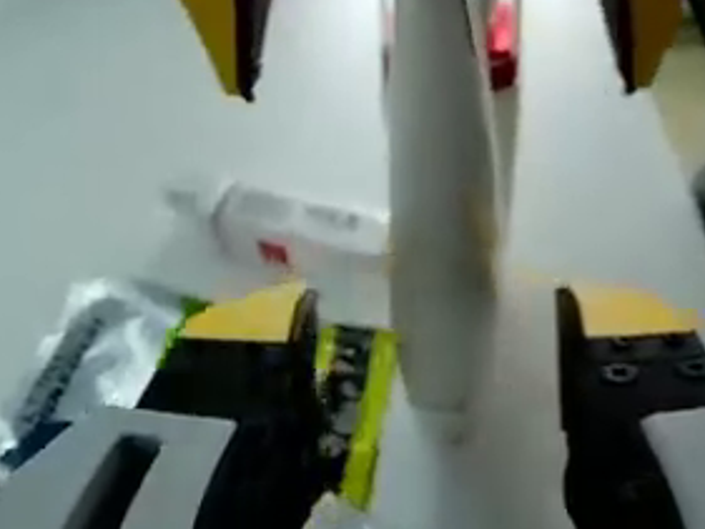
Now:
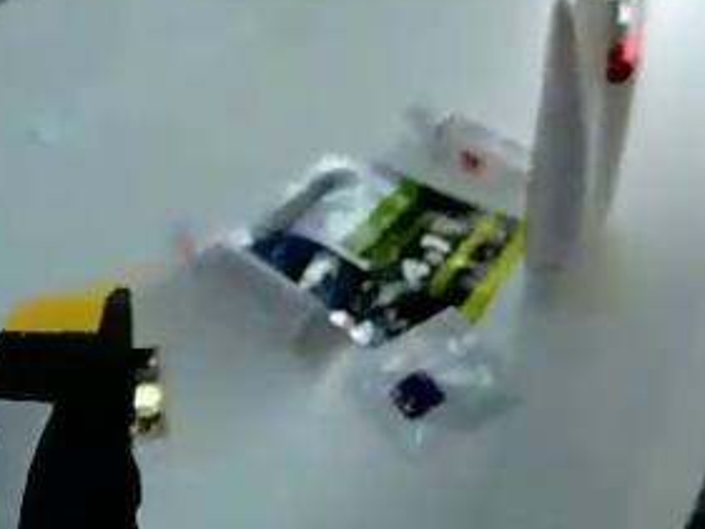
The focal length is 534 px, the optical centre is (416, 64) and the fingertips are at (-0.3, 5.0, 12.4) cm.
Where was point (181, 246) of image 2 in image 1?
out of view
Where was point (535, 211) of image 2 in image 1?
[415, 299]
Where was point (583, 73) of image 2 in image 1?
[477, 56]
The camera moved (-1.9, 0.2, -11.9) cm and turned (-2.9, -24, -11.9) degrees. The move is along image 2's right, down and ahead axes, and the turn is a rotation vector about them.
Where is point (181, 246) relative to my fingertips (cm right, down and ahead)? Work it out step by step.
Same point in image 1: out of view, so can't triangulate
Depth ≈ 31.6 cm
Right of the camera ≈ -15.6 cm
Down from the camera ≈ 12.2 cm
From the fingertips = (right, down, depth) − fingertips = (-15.6, 12.2, 31.6) − (-0.3, 5.0, 12.4) = (-15.3, 7.2, 19.2) cm
Between the fingers? no
